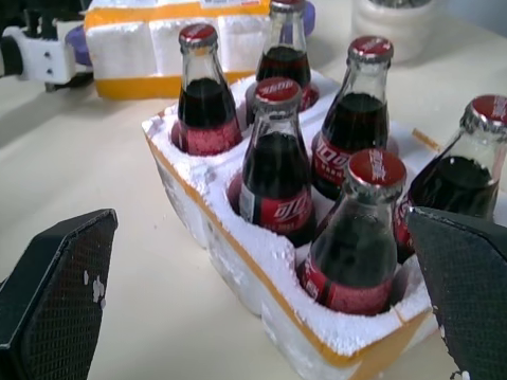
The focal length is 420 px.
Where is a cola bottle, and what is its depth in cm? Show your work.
Pixel: (459, 180)
Edge pixels: (430, 162), (493, 208)
Size in pixels = √((493 − 430)² + (208 − 162)²) = 78 px
Real size ≈ 4.7 cm
Distance = focal length × real size / size in pixels = 420 × 4.7 / 78 = 25.3 cm
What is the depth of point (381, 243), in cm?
21.3
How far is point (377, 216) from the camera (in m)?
0.202
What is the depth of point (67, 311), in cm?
7.2
